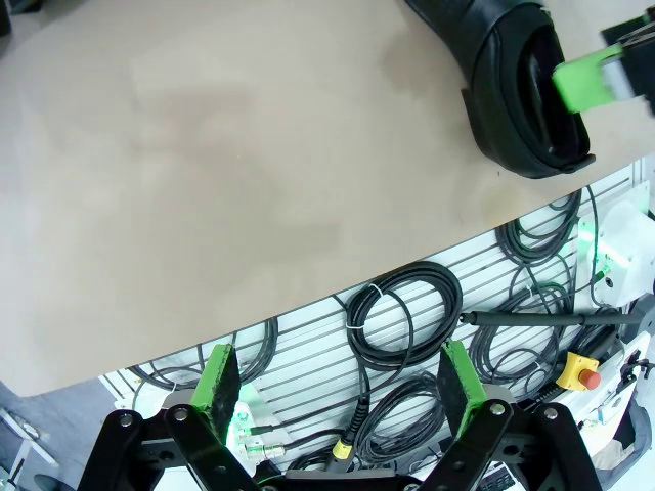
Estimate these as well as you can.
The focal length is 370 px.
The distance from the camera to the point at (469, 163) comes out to 29.8 centimetres.
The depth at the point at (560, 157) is 21.0 centimetres.
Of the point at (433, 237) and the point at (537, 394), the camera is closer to the point at (433, 237).
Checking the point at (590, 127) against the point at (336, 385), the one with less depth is the point at (590, 127).
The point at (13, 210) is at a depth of 23.4 centimetres.
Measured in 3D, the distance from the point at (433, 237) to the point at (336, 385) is 33.9 centimetres.
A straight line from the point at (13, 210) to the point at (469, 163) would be 39.9 centimetres long.
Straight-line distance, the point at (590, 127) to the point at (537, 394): 61.6 centimetres.
